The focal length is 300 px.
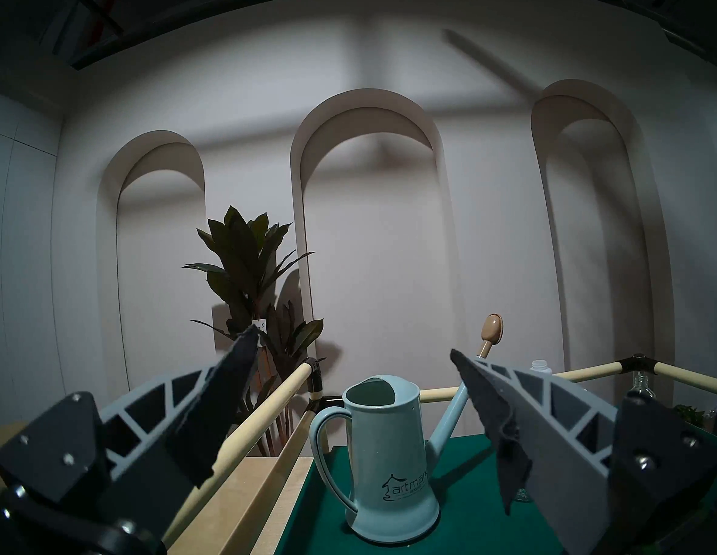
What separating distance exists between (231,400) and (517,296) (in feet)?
5.193

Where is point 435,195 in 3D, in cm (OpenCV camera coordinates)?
(44.3, -47.1, 166.5)

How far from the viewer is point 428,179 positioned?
5.492 ft

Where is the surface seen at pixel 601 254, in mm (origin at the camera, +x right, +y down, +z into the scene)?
(1469, -138, 1599)

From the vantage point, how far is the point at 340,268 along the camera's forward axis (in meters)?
1.689

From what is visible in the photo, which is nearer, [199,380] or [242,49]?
[199,380]

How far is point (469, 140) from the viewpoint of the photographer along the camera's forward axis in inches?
58.37

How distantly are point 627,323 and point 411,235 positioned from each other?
1.461 m

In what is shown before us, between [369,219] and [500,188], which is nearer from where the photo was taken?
[500,188]

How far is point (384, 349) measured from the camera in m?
1.649

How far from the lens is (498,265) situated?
4.736 ft

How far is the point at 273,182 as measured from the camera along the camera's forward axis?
1.534 metres

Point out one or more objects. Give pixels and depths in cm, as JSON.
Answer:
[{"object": "watering can", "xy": [391, 456], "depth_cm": 37.1}]

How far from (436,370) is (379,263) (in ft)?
2.241

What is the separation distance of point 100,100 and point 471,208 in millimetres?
2577

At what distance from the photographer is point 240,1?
5.260ft

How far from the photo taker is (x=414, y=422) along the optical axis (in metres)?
0.389

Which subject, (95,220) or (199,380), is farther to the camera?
(95,220)
